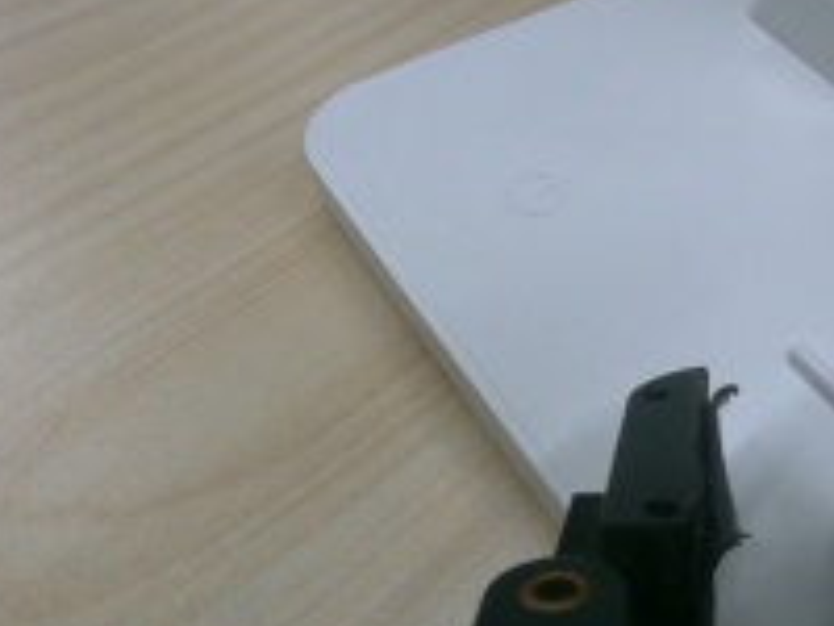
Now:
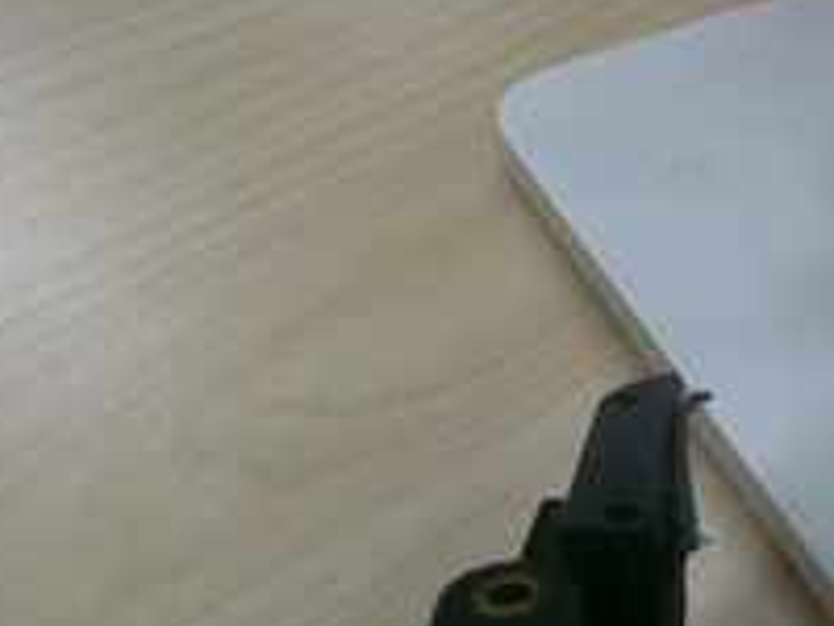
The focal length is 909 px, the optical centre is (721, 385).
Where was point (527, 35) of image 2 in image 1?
[354, 38]
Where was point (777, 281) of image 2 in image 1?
[630, 318]
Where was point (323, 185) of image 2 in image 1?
[108, 233]
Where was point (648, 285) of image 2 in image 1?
[479, 334]
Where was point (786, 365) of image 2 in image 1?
hidden
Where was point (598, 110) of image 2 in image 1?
[423, 126]
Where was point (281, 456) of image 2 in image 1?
[46, 577]
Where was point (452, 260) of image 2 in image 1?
[261, 314]
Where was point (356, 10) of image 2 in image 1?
[153, 20]
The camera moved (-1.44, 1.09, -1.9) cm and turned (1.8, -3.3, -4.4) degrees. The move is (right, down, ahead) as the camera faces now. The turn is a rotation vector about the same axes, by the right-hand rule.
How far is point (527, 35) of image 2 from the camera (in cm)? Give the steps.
Same point in image 1: (354, 38)
Lens distortion: small
With the camera's turn undone = (354, 38) rotated by (-1.8, 3.3, 4.4) degrees = (443, 53)
Disparity in x = 443 - 527 = -84 px
Pixels from centre = 443 - 721 = -278 px
Depth = (focal length * move right - pixels from centre * move ahead) / disparity = (909 * (-1.44) - (-278) * (-1.9)) / (-84) = (-1308.96 - 528.2) / (-84) = -1837.16 / (-84) = 21.9 cm
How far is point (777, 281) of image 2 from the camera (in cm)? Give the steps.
Same point in image 1: (630, 318)
Lens distortion: small
With the camera's turn undone = (630, 318) rotated by (-1.8, 3.3, 4.4) degrees = (687, 342)
Disparity in x = 687 - 777 = -90 px
Pixels from centre = 687 - 721 = -34 px
Depth = (focal length * move right - pixels from centre * move ahead) / disparity = (909 * (-1.44) - (-34) * (-1.9)) / (-90) = (-1308.96 - 64.6) / (-90) = -1373.56 / (-90) = 15.3 cm
